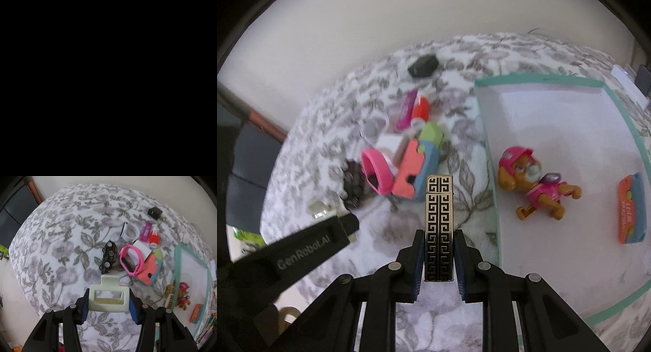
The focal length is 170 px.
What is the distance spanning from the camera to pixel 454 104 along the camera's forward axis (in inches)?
8.80

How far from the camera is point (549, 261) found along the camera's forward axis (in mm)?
124

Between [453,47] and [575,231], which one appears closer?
[575,231]

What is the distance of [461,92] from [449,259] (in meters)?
0.23

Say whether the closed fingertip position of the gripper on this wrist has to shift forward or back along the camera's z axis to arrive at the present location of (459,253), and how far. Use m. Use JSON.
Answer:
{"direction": "back", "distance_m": 0.038}

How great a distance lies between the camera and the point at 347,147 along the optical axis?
27.9cm

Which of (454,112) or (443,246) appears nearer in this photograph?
(443,246)

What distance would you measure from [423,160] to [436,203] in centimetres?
7.8

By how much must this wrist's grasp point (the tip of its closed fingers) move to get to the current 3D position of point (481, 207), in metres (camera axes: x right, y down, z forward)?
(0.045, -0.019, 0.039)

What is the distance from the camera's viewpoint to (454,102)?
22.4 centimetres

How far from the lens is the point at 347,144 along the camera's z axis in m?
0.28

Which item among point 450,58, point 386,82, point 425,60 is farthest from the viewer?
point 386,82

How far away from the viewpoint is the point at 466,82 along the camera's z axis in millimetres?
230

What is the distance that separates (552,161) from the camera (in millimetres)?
151

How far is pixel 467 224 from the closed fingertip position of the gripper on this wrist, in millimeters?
49

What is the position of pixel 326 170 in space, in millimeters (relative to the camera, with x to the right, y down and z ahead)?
(-226, -40, 284)

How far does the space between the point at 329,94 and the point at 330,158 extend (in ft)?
1.29

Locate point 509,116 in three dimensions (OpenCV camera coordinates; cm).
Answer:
(9.4, -9.6, 18.5)

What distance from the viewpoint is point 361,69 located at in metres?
0.42

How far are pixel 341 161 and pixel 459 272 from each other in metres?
0.29

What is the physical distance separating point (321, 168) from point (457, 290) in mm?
339

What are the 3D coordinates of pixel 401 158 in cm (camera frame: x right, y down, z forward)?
(-4.5, -4.0, 20.1)

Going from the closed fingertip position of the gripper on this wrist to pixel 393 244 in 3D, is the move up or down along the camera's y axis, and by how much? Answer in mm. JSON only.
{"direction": "down", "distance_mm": 28}

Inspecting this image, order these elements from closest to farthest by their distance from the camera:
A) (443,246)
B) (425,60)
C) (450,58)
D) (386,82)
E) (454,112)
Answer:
1. (443,246)
2. (454,112)
3. (425,60)
4. (450,58)
5. (386,82)

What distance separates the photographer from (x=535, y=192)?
0.413 feet

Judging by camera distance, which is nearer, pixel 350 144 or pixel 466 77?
pixel 466 77
